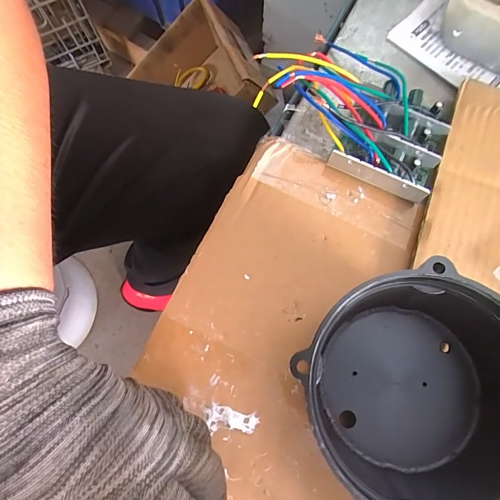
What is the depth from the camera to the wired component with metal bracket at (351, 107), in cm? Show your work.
Opposite edges: (254, 57), (441, 151)
True size parallel to the image plane ≈ 17.8 cm
Apparent size = √((441 − 254)² + (151 − 57)²) = 209 px
Focal length ≈ 350 px
Depth = focal length × true size / apparent size = 350 × 17.8 / 209 = 29.8 cm
